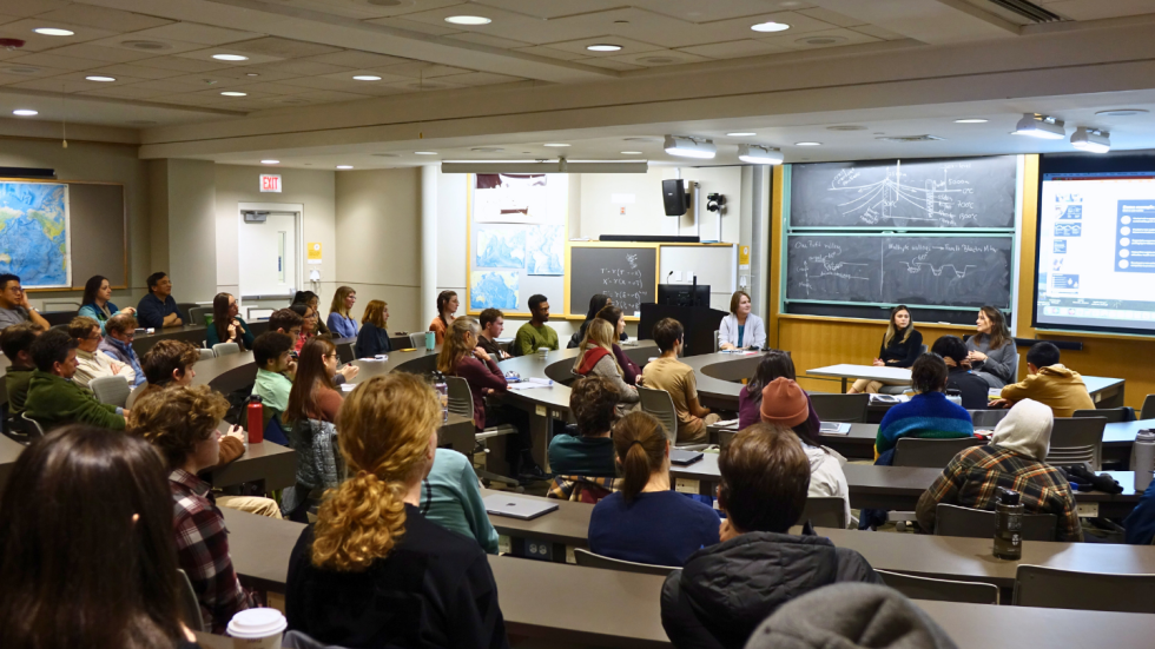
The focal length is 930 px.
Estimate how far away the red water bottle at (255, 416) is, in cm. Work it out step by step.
Opposite edges: (254, 394), (256, 443)
Physical size ≈ 23.9 cm
Apparent size = √((256 - 254)² + (443 - 394)²) = 49 px
Depth = focal length · physical size / apparent size = 930 · 23.9 / 49 = 453.6 cm
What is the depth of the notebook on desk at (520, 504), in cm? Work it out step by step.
Opposite edges: (484, 498), (554, 510)
Physical size ≈ 26.5 cm
Apparent size = √((554 - 484)² + (510 - 498)²) = 71 px
Depth = focal length · physical size / apparent size = 930 · 26.5 / 71 = 347.1 cm
